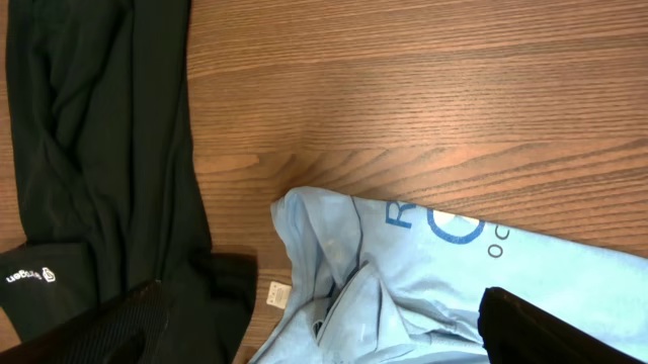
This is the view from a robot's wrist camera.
Query: Would lining up on the blue fabric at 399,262 mean heading right? Answer yes or no.
Result: Yes.
Query: Is the separation between the black garment at 113,218 and the tool tip below 30 inches? Answer yes or no.
Result: Yes.
Query: Give the along-axis distance from the fingertip plane to the blue fabric. I need it in inches. Leave out the unit.
Result: 7.6
